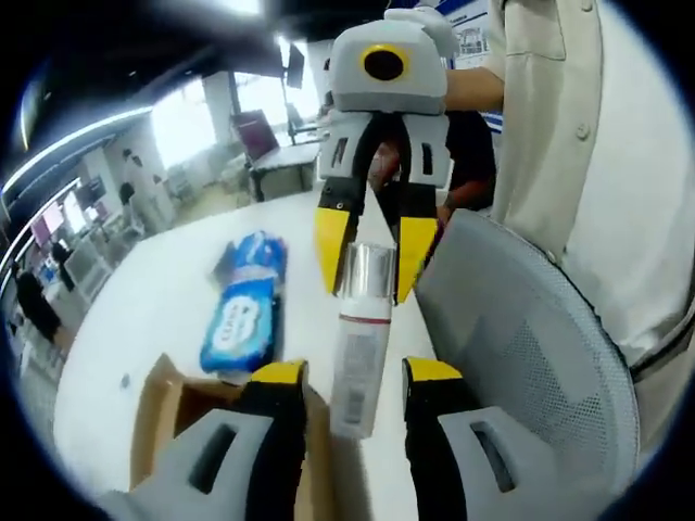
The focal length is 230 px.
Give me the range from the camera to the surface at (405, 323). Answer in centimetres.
Looks like 32.2 centimetres.
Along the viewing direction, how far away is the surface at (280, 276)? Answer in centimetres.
Looks like 42.1 centimetres.
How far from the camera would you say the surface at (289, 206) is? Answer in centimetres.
The surface at (289, 206) sits about 69.5 centimetres away.
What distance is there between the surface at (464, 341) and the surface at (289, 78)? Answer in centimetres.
About 174.9 centimetres.
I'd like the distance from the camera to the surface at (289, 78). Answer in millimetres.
1183 millimetres or so.
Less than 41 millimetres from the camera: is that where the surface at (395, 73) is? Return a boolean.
False
